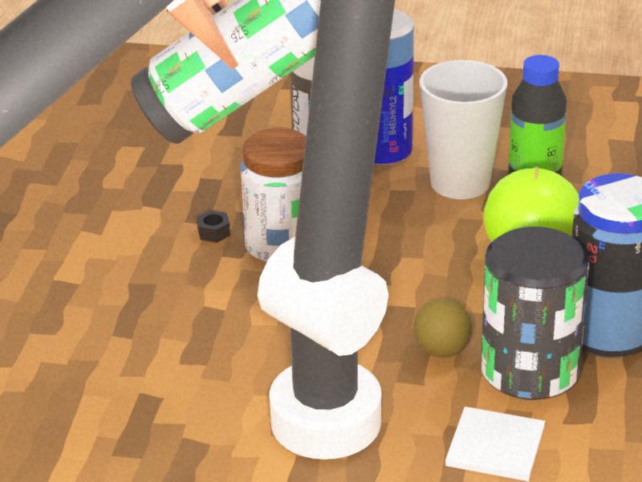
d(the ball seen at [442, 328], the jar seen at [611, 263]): 0.13 m.
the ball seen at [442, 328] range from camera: 1.30 m.
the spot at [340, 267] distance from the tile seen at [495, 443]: 0.18 m.
